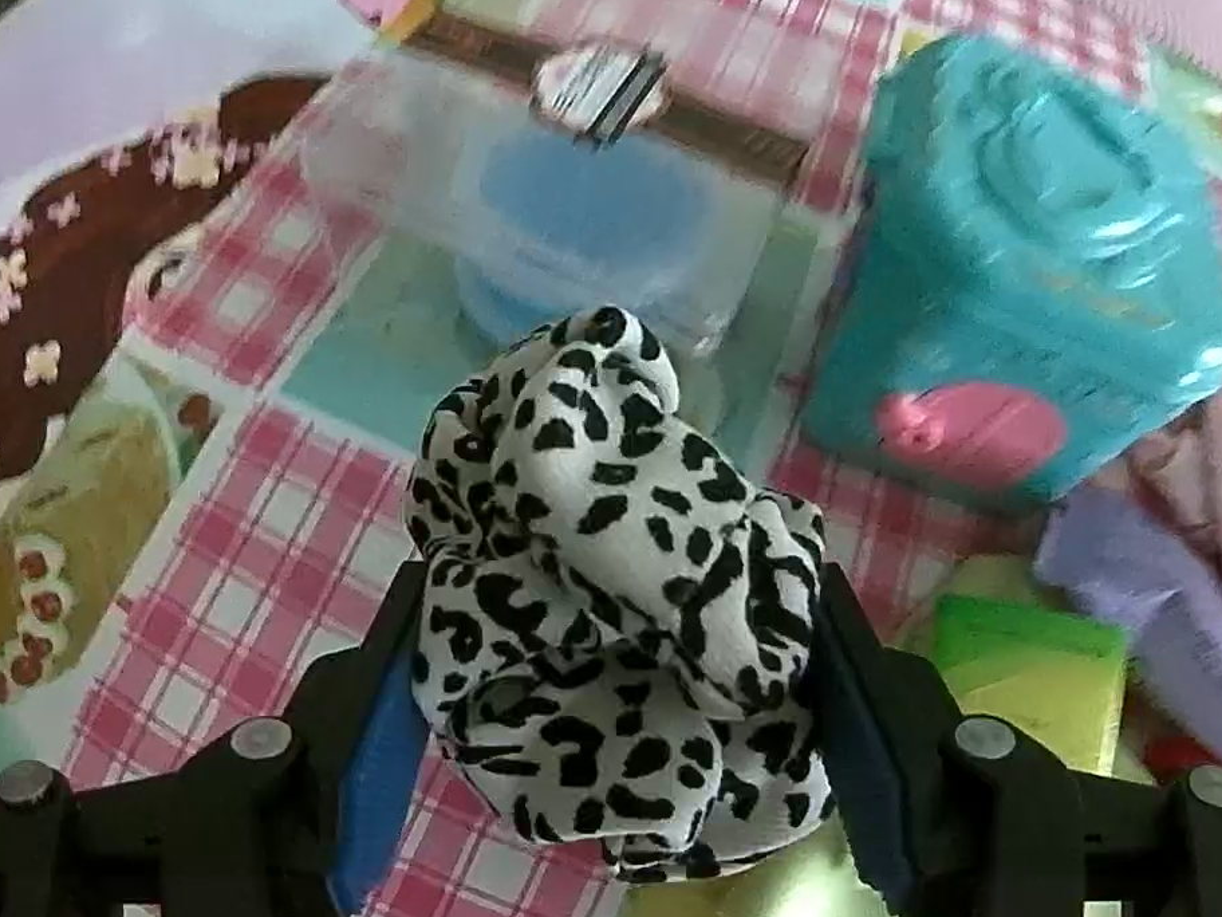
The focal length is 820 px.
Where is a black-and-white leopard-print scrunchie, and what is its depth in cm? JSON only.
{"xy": [613, 652], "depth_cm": 9.4}
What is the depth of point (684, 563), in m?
0.089
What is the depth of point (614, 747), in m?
0.091
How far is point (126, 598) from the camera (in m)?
0.163
